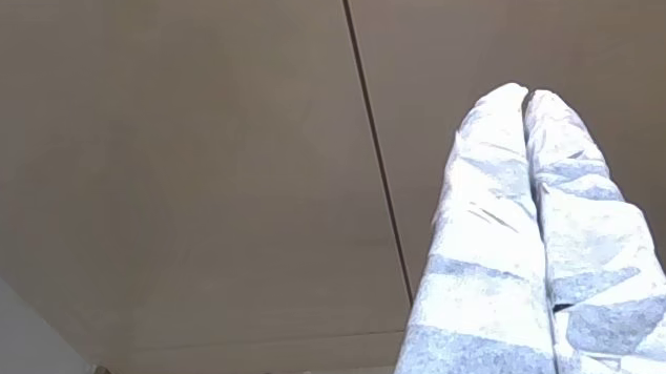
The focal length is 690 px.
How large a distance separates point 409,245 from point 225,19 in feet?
1.29

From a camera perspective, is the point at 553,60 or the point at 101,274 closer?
the point at 553,60

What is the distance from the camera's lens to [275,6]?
0.62m

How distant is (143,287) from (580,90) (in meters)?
0.64

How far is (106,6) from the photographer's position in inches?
24.89

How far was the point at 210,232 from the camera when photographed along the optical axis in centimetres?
89.0

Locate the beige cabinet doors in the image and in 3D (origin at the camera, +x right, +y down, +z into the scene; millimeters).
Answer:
(211, 25), at (-105, -145, 640)

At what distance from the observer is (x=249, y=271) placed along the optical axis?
3.141 ft

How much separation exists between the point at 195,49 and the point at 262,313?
0.49 m

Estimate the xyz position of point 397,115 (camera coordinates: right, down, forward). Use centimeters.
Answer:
(6.7, -7.5, 71.0)

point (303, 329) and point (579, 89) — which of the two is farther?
point (303, 329)

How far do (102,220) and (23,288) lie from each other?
0.20 m

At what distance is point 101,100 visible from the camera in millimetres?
721

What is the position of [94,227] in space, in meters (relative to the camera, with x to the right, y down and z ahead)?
(-0.275, 0.045, 0.889)

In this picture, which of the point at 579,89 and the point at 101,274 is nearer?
the point at 579,89

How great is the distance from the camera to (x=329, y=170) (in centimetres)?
78.8

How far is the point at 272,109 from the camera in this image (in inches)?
28.26

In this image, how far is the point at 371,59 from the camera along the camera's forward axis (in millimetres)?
657
